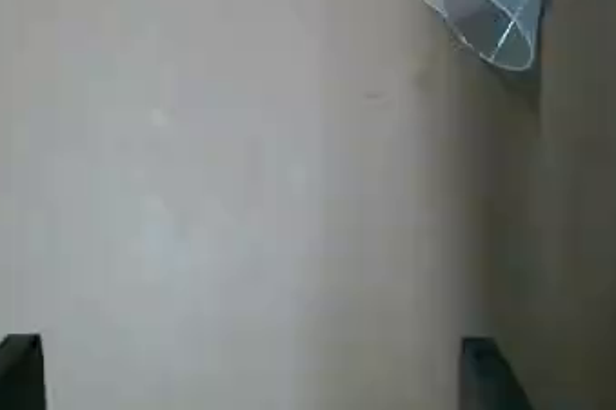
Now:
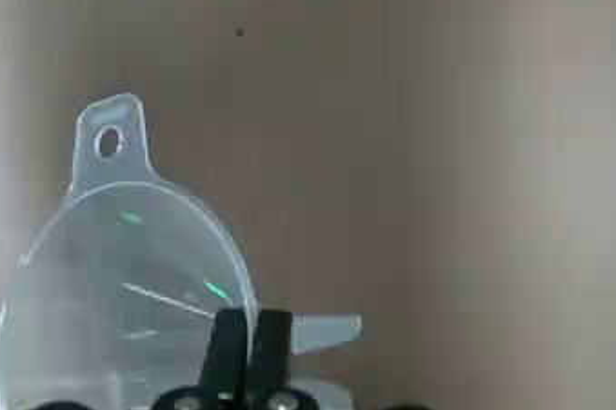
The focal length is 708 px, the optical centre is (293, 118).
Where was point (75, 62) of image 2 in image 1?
out of view
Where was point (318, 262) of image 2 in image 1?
[577, 107]
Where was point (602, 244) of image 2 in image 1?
out of view
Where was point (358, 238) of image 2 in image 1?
[607, 95]
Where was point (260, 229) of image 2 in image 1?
[542, 79]
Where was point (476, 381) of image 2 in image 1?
out of view
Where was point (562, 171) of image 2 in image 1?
out of view
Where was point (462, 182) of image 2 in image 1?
out of view
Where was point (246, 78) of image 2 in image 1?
out of view
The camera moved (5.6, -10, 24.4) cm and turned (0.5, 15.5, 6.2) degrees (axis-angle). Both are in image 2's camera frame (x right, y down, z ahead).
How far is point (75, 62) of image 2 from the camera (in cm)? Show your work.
Match in image 1: out of view, so can't triangulate
Estimated depth: about 34.7 cm
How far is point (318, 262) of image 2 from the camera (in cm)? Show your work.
Match in image 1: (577, 107)
Lens distortion: small
Without the rotation = (577, 107) rotated by (-0.5, -15.5, -6.2) degrees = (370, 95)
Shift in y = 95 - 262 = -167 px
Pixels from centre = 95 - 118 = -23 px
Depth = (focal length * move down - pixels from centre * move ahead) / shift = (708 * (-10) - (-23) * 24.4) / (-167) = (-7080 - (-561.2)) / (-167) = -6518.8 / (-167) = 39.0 cm
